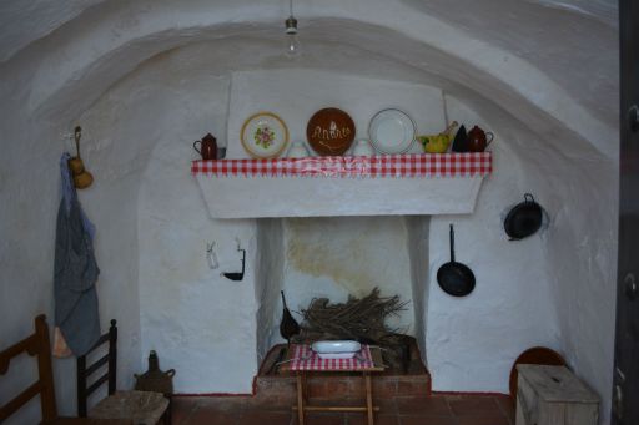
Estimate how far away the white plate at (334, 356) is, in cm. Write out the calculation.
Edges: (318, 356), (356, 355)
True size ≈ 28.1 cm
Apparent size = √((356 - 318)² + (356 - 355)²) = 38 px
Focal length ≈ 450 px
Depth = focal length · true size / apparent size = 450 · 28.1 / 38 = 332.8 cm
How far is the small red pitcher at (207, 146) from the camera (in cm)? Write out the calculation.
Edges: (208, 133), (208, 160)
True size ≈ 19.5 cm
Apparent size = 160 - 133 = 27 px
Depth = focal length · true size / apparent size = 450 · 19.5 / 27 = 325.0 cm
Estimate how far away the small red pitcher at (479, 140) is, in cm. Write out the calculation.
Edges: (477, 125), (477, 152)
True size ≈ 18.6 cm
Apparent size = 152 - 125 = 27 px
Depth = focal length · true size / apparent size = 450 · 18.6 / 27 = 310.0 cm
